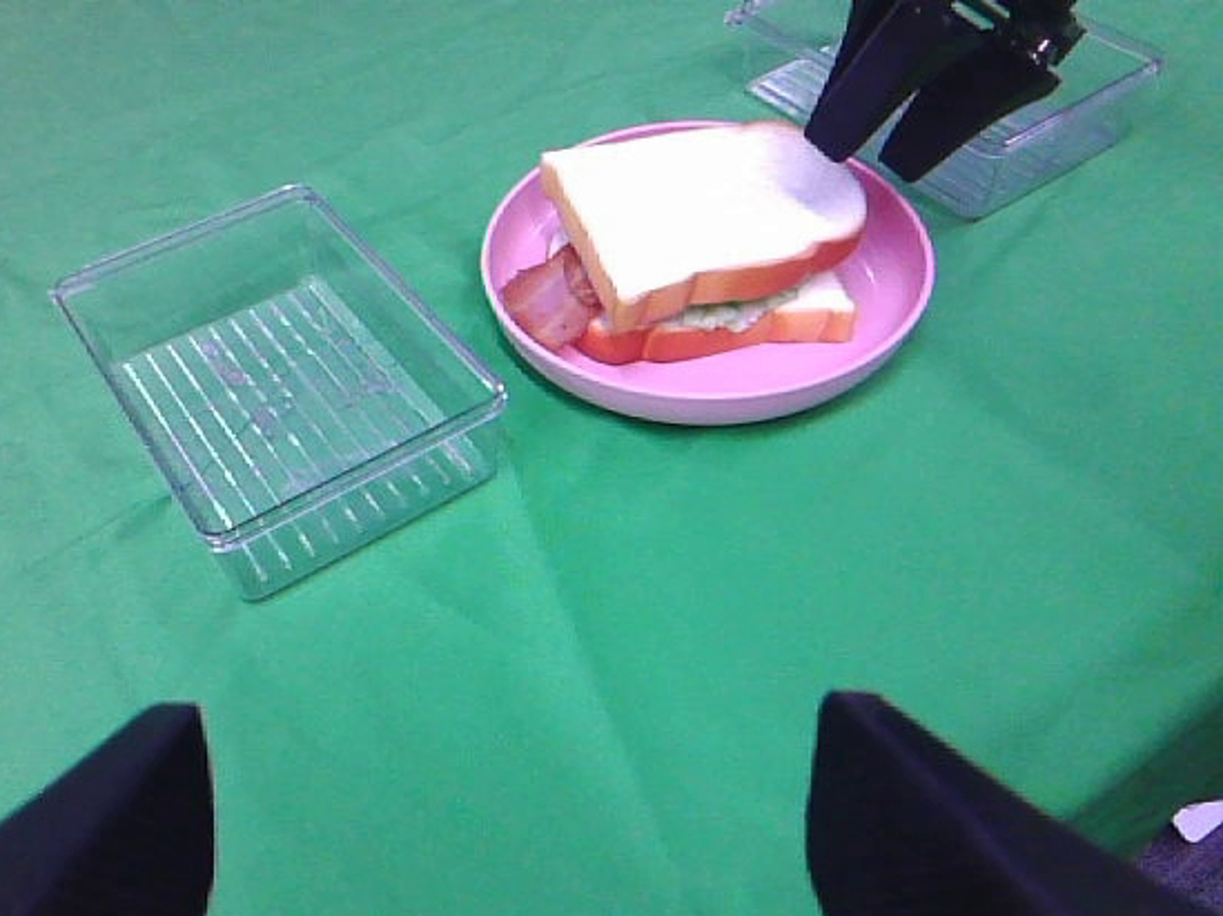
Q1. Measured lengthwise in real life, which is shorter, the bent reddish-brown bacon strip at (x=551, y=301) or the sandwich at (x=700, y=244)?
A. the sandwich B. the bent reddish-brown bacon strip
A1. B. the bent reddish-brown bacon strip

Q2. In the camera view, which way is the bent reddish-brown bacon strip at (x=551, y=301) from the plate at (x=769, y=379): left or right?
A. right B. left
A2. B. left

Q3. What camera-frame translation would place the sandwich at (x=700, y=244) exactly where the bent reddish-brown bacon strip at (x=551, y=301) is (left/right, up/down, forward/back)?
A. left by 6.6 cm, down by 2.3 cm and forward by 1.5 cm B. left by 6.6 cm, up by 2.3 cm and forward by 1.5 cm C. right by 6.6 cm, up by 2.3 cm and forward by 1.5 cm D. right by 6.6 cm, down by 2.3 cm and forward by 1.5 cm
A3. A. left by 6.6 cm, down by 2.3 cm and forward by 1.5 cm

